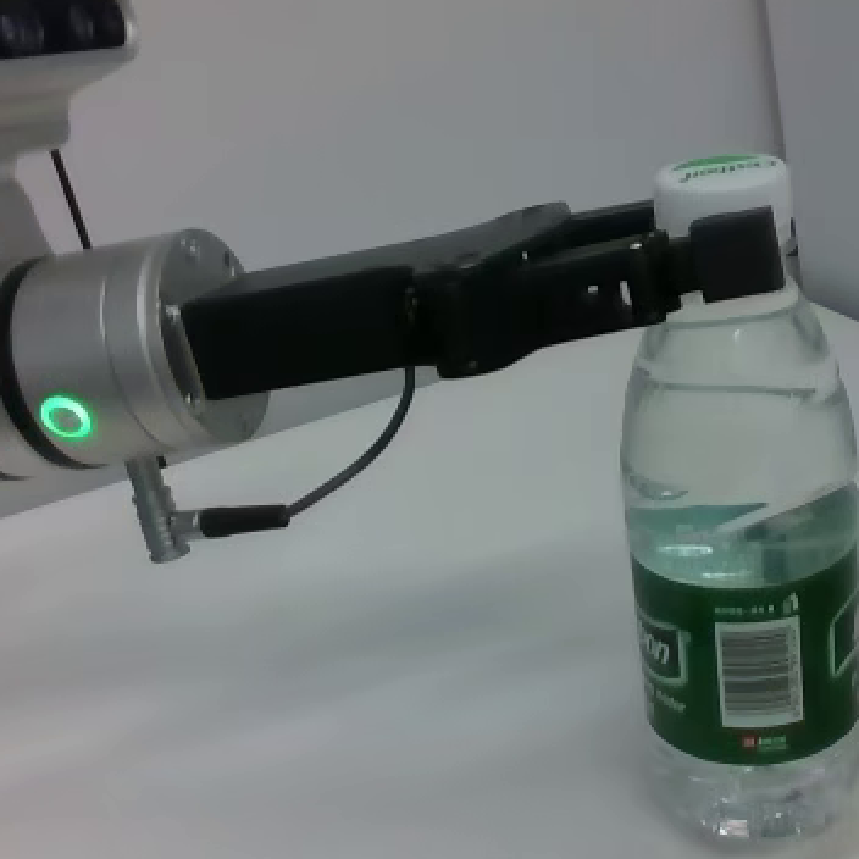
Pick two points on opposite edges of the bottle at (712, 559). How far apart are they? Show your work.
Real span ≈ 5.7 cm
Opposite edges: (632, 566), (856, 548)
Span in the image = √((856 − 632)² + (566 − 548)²) = 225 px
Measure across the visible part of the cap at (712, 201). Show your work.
Real span ≈ 3.0 cm
Opposite edges: (655, 201), (789, 201)
Span in the image = 789 − 655 = 134 px
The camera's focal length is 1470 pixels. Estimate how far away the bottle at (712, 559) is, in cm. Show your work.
Distance from the camera = focal length × real span ÷ span in the image = 1470 × 5.7 ÷ 225 = 37.2 cm
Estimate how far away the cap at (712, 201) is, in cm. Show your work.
Distance from the camera = focal length × real span ÷ span in the image = 1470 × 3.0 ÷ 134 = 32.9 cm
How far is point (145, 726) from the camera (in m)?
0.53
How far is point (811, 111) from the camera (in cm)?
79.9
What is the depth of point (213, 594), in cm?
62.2
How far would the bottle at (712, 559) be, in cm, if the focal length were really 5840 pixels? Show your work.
Distance from the camera = focal length × real span ÷ span in the image = 5840 × 5.7 ÷ 225 = 147.9 cm
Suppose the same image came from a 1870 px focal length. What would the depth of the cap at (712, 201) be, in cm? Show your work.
Distance from the camera = focal length × real span ÷ span in the image = 1870 × 3.0 ÷ 134 = 41.9 cm
